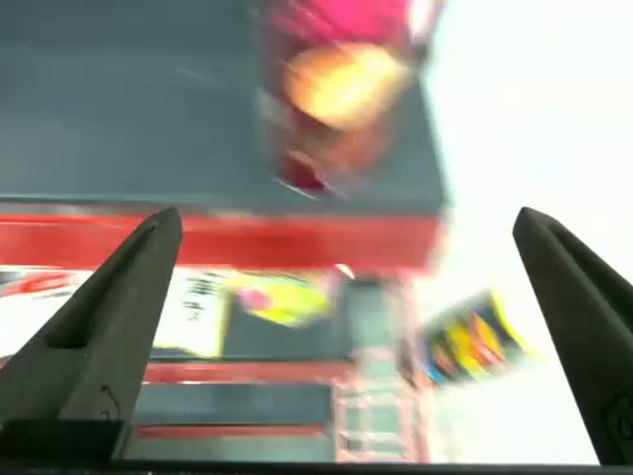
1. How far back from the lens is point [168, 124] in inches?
10.8 in
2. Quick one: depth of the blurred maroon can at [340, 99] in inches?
7.4 in
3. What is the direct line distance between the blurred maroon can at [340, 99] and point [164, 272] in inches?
4.6 in
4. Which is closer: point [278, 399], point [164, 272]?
point [164, 272]
